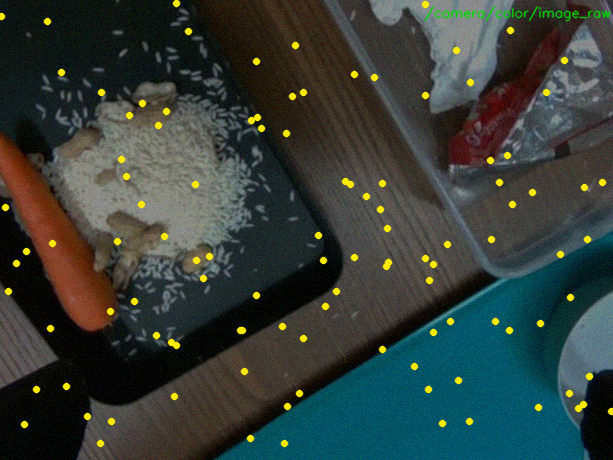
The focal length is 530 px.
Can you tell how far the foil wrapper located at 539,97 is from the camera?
307 mm.
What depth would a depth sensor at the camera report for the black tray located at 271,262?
358 mm.
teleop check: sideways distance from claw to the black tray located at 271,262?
Left: 45 mm.
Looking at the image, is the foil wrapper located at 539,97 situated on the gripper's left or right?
Right.
